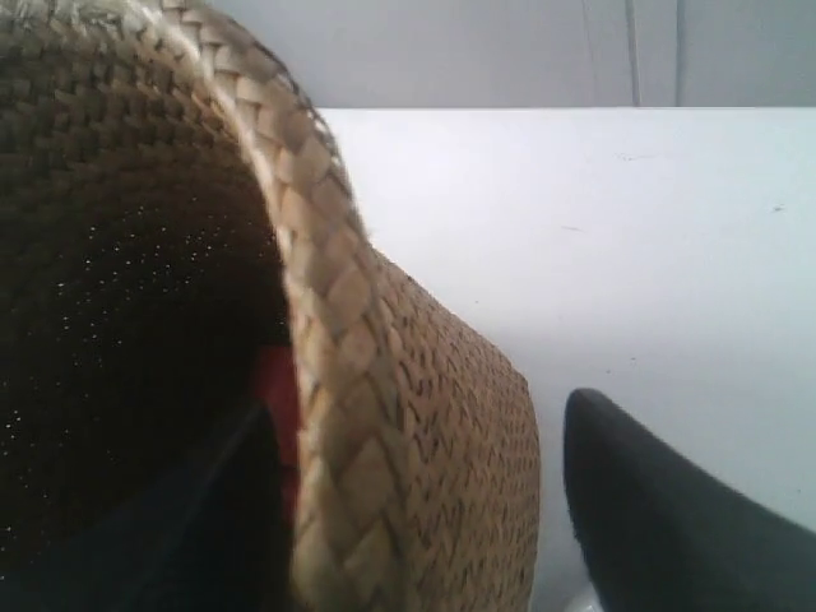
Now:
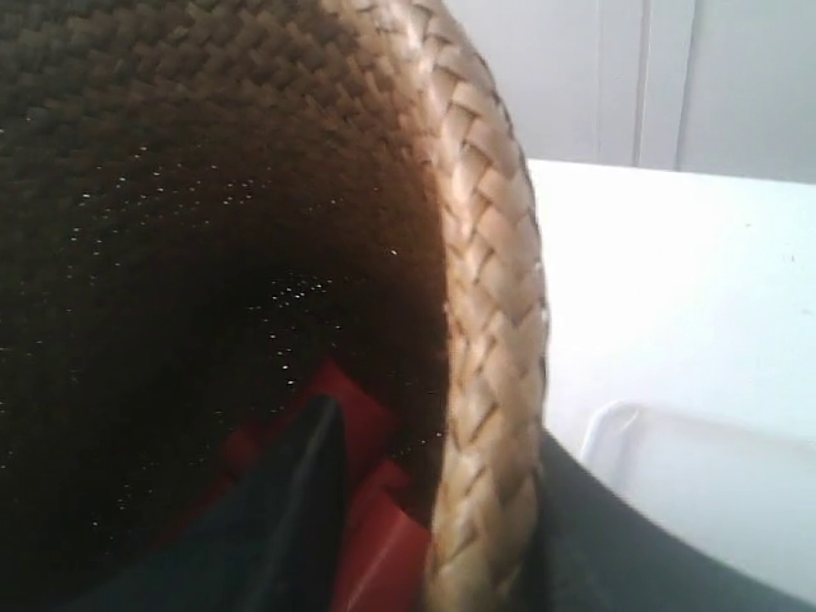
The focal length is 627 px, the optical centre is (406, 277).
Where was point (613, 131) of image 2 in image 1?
[557, 49]
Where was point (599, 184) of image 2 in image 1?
[543, 146]
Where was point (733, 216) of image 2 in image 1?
[754, 188]
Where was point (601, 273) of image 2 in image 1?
[551, 323]
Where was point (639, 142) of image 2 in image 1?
[599, 60]
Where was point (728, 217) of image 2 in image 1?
[745, 191]
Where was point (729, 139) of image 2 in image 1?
[743, 46]
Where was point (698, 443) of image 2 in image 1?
out of view
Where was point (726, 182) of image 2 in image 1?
[740, 120]
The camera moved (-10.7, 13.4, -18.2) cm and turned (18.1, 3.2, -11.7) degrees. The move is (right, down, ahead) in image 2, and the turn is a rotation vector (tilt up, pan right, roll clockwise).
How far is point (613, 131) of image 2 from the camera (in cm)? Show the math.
Same point in image 1: (557, 49)
Lens distortion: small
With the camera's turn undone = (557, 49) rotated by (-18.1, -3.2, 11.7) degrees = (534, 286)
Disparity in y = 286 − 131 = 155 px
Pixels from centre = 286 − 277 = 9 px
Depth = (focal length × move down − pixels from centre × move ahead) / disparity = (627 × 13.4 − 9 × (-18.2)) / 155 = (8401.8 − (-163.8)) / 155 = 8565.6 / 155 = 55.3 cm
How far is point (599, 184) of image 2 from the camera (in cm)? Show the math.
Same point in image 1: (543, 146)
Lens distortion: small
With the camera's turn undone = (543, 146) rotated by (-18.1, -3.2, 11.7) degrees = (509, 372)
Disparity in y = 372 − 184 = 188 px
Pixels from centre = 372 − 277 = 95 px
Depth = (focal length × move down − pixels from centre × move ahead) / disparity = (627 × 13.4 − 95 × (-18.2)) / 188 = (8401.8 − (-1729)) / 188 = 10130.8 / 188 = 53.9 cm
